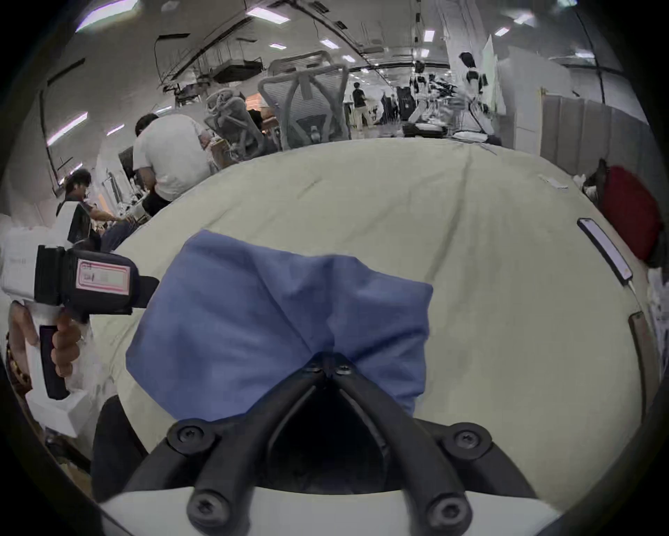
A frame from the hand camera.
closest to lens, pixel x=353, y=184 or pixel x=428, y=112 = pixel x=353, y=184
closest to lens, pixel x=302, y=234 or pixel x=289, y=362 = pixel x=289, y=362
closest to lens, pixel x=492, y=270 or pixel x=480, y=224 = pixel x=492, y=270
